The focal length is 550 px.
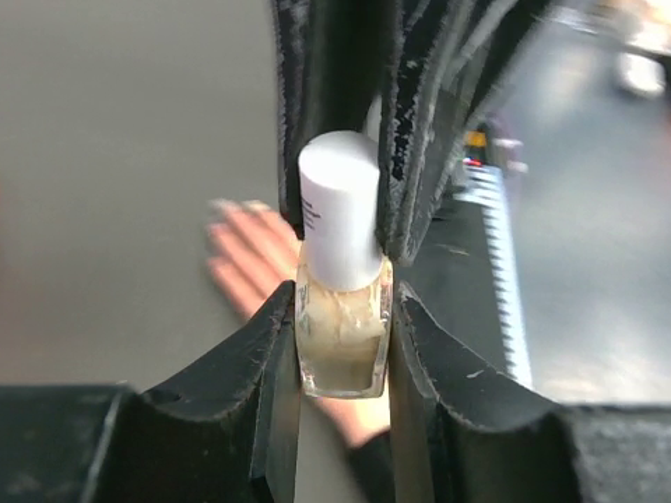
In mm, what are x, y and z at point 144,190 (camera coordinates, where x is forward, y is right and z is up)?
(432, -151, 48)

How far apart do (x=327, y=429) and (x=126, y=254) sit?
0.193 meters

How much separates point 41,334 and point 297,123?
0.335 meters

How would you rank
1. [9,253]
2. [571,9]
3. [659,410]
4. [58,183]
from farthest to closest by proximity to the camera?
[571,9] → [58,183] → [9,253] → [659,410]

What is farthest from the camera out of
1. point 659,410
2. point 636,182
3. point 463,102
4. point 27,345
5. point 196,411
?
point 636,182

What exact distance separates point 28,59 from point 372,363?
1.553 feet

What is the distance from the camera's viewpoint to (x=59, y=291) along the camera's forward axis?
379 mm

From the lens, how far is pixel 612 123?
63.1 centimetres

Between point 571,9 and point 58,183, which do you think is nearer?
point 58,183

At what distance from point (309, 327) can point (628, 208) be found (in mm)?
556

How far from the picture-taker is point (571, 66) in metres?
0.666

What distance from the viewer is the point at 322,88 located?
0.094 metres

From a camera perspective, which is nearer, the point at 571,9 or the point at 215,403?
the point at 215,403

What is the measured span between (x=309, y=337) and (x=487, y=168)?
18.35 inches

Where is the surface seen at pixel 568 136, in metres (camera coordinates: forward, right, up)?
(0.600, 0.260, 0.129)

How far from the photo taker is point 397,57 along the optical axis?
83 millimetres

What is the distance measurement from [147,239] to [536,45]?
20.89 inches

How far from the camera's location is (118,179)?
43.0 centimetres

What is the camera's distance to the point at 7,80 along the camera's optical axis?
1.457 ft

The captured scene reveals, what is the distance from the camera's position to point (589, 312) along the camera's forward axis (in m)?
0.491

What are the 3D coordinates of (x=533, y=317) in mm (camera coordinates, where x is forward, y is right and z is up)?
(471, 170, -57)

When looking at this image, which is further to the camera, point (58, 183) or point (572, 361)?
point (572, 361)

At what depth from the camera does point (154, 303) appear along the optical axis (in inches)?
15.48
